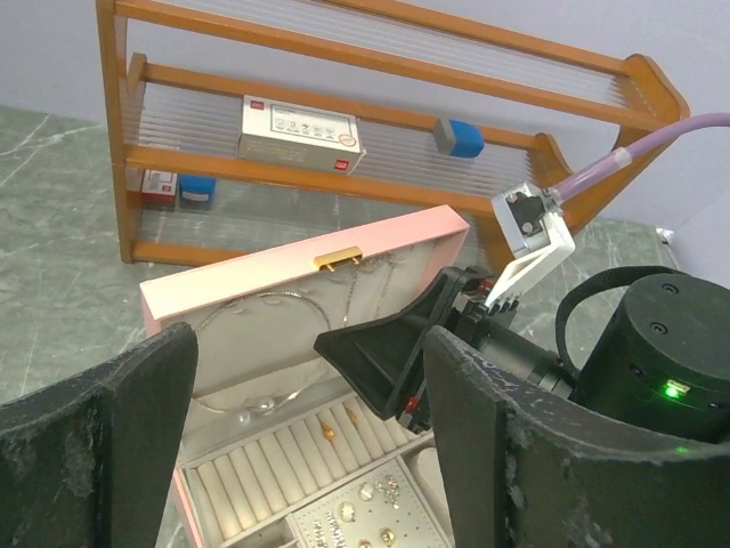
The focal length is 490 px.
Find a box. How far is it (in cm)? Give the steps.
Position in the image: (295, 136)
Edges: (242, 127), (361, 145)
Apparent size = √((361 − 242)² + (145 − 127)²) = 120 px
Physical size ≈ 11.3 cm
Depth = focal length × physical size / apparent size = 490 × 11.3 / 120 = 46.1 cm
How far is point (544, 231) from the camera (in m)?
0.263
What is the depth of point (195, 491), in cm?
36.7
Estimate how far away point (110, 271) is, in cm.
53.5
